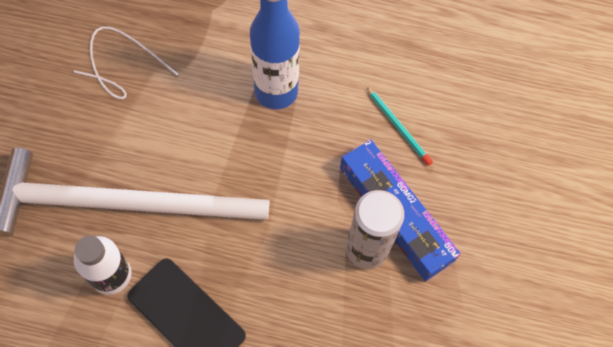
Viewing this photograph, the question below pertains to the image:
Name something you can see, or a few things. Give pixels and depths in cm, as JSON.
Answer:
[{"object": "box", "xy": [418, 220], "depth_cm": 84.6}, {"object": "pencil", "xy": [400, 127], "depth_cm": 92.8}]

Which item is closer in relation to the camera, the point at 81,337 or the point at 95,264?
the point at 95,264

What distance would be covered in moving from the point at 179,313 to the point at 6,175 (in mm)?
282

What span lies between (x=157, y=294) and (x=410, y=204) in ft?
1.066

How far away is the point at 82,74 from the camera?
3.136 ft

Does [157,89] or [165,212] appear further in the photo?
[157,89]

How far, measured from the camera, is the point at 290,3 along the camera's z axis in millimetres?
1016

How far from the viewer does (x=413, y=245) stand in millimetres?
834

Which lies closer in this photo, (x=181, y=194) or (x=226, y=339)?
(x=226, y=339)

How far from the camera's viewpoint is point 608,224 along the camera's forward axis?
89.0 cm

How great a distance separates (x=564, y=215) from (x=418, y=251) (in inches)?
8.26

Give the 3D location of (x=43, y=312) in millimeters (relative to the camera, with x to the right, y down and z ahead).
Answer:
(-313, 165, 826)

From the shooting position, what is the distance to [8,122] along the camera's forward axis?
0.926 m

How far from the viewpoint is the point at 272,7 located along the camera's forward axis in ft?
2.507

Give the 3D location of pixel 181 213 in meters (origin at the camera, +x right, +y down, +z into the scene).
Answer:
(-0.157, 0.050, 0.871)

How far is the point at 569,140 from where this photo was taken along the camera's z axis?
93.7 cm

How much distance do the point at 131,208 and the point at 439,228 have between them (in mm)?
380

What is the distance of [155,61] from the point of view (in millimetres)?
970
